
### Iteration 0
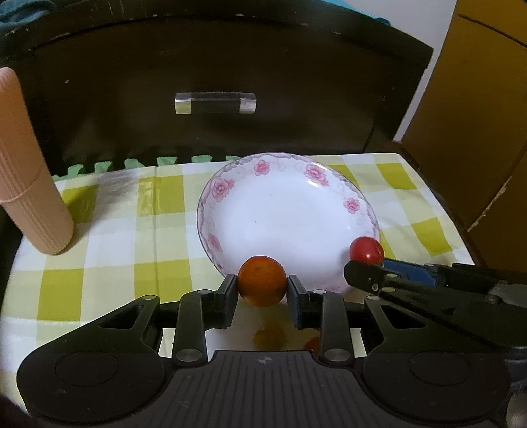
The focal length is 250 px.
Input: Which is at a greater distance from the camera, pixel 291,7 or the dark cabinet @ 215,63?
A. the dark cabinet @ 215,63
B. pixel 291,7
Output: A
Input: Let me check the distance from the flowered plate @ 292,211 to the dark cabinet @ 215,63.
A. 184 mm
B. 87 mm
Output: A

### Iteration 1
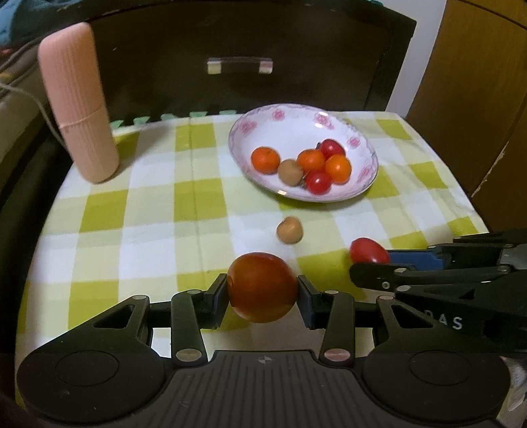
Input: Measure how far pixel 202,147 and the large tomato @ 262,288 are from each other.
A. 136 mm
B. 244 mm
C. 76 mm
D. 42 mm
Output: B
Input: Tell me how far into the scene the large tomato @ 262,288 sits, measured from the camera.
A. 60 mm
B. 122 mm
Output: B
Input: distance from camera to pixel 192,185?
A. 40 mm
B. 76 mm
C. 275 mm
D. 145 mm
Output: C

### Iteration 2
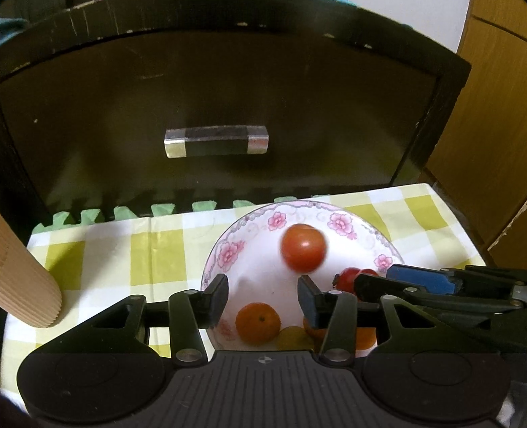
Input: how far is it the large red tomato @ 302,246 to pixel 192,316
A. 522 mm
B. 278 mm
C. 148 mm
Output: C
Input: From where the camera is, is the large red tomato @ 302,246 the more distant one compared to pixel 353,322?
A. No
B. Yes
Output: B
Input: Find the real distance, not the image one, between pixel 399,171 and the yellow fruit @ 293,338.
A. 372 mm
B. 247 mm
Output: B

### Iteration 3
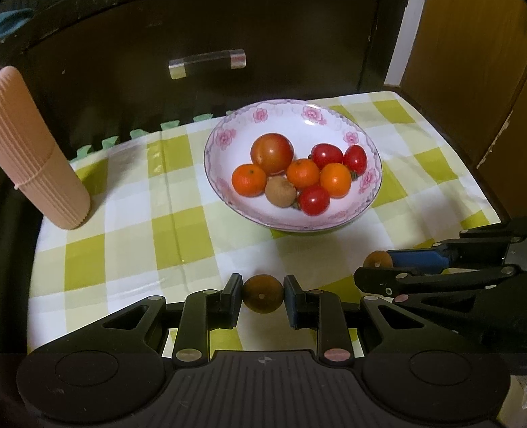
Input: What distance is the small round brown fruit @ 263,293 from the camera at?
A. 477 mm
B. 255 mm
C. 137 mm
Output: C
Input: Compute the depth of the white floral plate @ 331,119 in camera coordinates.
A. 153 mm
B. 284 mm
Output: B

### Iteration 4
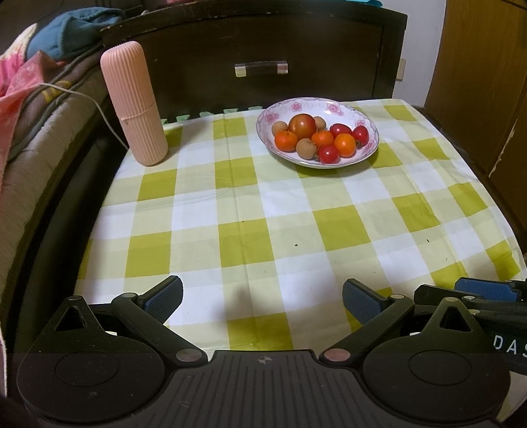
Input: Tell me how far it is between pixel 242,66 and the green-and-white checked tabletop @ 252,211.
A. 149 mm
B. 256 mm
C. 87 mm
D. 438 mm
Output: B
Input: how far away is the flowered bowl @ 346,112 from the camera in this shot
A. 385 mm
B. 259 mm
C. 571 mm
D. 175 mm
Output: A
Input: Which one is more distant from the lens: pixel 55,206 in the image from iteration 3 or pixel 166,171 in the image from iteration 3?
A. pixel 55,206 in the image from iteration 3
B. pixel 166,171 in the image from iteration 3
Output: B
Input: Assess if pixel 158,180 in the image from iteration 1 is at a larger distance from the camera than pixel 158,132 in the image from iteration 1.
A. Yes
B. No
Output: B
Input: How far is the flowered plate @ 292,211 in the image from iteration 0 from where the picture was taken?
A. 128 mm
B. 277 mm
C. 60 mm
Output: B
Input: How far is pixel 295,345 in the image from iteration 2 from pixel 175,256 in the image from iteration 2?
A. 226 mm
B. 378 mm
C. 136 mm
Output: C
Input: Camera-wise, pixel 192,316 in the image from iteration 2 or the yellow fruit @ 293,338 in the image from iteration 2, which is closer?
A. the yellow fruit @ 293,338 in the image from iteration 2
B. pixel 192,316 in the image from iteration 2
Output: B
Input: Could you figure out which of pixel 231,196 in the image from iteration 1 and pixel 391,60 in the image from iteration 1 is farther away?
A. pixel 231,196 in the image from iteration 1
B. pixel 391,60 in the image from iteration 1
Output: B
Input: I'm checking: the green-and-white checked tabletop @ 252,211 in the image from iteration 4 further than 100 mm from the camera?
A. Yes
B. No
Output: A
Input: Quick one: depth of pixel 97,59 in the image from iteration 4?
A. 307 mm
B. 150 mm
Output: A
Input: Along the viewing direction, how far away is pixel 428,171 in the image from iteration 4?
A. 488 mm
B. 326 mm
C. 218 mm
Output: B
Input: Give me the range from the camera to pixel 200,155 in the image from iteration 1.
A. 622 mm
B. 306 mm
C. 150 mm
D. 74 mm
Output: B
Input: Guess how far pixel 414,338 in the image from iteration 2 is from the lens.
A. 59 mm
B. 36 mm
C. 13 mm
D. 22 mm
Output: A
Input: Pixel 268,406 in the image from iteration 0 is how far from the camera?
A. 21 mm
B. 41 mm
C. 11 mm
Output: B
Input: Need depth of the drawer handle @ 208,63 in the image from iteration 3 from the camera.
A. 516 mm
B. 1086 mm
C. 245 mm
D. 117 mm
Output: C
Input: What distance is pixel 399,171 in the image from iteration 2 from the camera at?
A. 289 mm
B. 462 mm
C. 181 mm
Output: A
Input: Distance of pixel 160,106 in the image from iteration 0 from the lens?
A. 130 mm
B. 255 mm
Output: B
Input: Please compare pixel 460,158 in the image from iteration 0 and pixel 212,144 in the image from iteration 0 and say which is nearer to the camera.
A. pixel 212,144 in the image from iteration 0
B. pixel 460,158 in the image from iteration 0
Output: A
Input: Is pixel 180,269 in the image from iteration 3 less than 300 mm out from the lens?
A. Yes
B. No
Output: A
